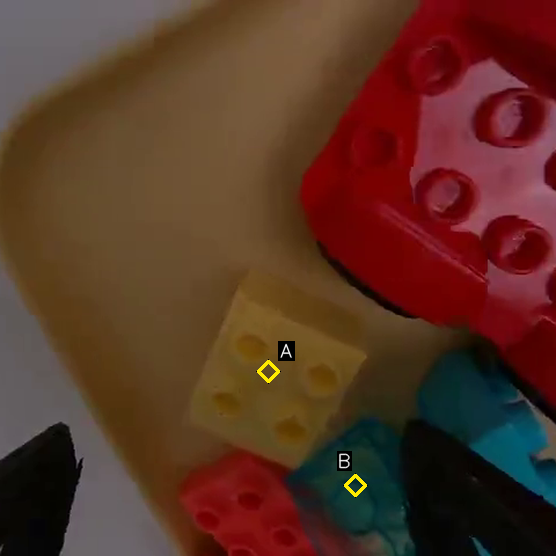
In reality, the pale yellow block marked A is 3.4 centimeters wide.
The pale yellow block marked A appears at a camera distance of 11.0 centimeters.
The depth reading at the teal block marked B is 12.2 centimeters.
